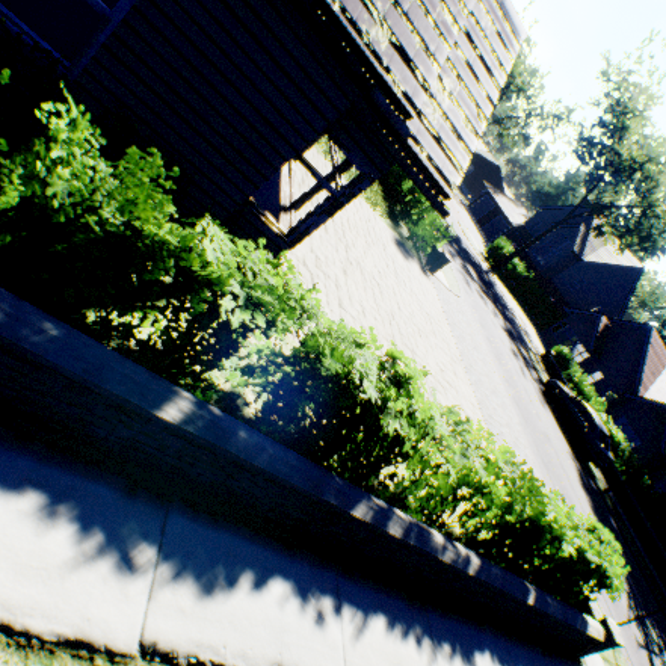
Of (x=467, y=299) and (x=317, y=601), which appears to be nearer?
(x=317, y=601)

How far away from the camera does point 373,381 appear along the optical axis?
4718 millimetres

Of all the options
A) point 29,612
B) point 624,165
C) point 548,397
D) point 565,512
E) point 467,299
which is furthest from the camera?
point 624,165

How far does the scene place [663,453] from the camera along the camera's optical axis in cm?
3148

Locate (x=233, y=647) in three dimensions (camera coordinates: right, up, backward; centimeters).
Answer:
(-79, -254, -408)

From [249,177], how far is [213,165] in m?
0.43

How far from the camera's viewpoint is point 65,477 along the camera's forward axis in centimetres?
376

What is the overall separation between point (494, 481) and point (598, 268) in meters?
48.6

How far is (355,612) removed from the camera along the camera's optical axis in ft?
17.7

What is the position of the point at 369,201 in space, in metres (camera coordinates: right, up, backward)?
(1.38, 4.85, -17.46)

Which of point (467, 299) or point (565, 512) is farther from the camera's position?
point (467, 299)

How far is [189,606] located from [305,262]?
695cm

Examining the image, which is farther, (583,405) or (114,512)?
(583,405)

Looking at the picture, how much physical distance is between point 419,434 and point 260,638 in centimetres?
258

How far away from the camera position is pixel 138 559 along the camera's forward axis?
3.86 meters

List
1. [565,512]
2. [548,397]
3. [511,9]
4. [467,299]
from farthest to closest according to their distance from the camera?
1. [548,397]
2. [467,299]
3. [565,512]
4. [511,9]

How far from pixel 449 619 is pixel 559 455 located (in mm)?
15052

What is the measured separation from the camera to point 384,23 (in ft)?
15.9

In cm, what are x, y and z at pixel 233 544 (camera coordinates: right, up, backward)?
(-91, -195, -462)

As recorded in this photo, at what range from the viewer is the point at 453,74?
608cm

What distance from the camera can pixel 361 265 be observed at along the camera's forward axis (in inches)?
501

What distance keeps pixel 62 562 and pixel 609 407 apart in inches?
1634

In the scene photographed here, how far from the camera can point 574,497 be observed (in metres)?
17.4
